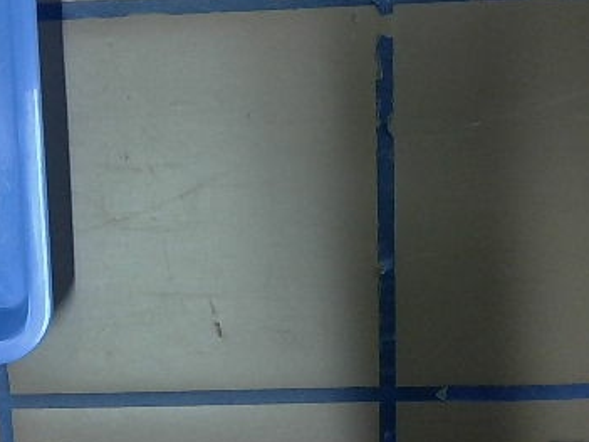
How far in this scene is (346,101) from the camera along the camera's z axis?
44.2 centimetres

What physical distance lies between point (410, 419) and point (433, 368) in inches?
1.40

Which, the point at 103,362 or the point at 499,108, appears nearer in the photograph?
the point at 499,108

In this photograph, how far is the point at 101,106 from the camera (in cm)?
43.9

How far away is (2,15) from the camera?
1.394 ft

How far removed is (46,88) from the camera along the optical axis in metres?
0.436

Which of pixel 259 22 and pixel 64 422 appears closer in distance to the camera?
pixel 259 22

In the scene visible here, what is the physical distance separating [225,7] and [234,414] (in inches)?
9.68

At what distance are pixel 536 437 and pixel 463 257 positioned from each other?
0.408 ft

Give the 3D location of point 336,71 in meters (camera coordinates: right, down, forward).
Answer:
(0.024, -0.085, 0.438)

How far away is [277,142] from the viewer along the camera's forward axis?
44.6 cm

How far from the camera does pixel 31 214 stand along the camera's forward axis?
43.1cm

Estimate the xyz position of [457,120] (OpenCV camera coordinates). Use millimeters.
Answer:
(92, -57, 446)

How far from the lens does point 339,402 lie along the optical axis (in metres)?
0.486

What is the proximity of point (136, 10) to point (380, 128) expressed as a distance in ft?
0.503

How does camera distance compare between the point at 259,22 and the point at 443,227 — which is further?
the point at 443,227

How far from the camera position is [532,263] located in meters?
0.467

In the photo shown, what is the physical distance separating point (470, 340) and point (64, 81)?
0.284 meters

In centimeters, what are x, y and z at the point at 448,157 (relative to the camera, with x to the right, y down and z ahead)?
(8.8, -3.7, 45.1)

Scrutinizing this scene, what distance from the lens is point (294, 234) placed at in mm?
460

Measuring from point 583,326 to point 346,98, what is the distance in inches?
7.75
